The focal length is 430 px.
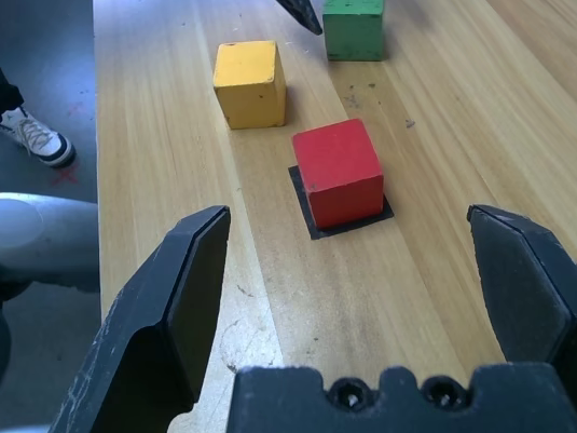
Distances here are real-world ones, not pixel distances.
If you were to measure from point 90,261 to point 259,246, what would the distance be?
0.320 m

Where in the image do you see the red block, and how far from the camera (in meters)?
[339, 172], 0.220 meters

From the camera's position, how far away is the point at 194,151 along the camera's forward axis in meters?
0.291

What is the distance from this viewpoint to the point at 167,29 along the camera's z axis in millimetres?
361

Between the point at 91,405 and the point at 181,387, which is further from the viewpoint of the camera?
the point at 181,387

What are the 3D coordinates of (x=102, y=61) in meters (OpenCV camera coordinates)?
(-0.153, -0.129, 0.351)

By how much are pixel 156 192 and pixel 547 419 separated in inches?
10.12

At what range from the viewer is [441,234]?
23.4 cm

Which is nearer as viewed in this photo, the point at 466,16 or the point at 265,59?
the point at 265,59

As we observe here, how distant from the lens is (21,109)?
55.45 inches

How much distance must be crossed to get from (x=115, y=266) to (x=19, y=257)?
250mm

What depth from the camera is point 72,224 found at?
0.479 meters

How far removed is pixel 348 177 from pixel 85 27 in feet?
6.331

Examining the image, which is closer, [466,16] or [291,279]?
[291,279]

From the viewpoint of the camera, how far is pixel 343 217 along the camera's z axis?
9.55 inches

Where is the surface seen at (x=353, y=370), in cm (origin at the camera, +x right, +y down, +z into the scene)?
(3.2, 7.5, 20.7)

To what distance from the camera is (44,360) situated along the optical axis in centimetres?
107.7

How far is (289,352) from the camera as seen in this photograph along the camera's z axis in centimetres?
21.6
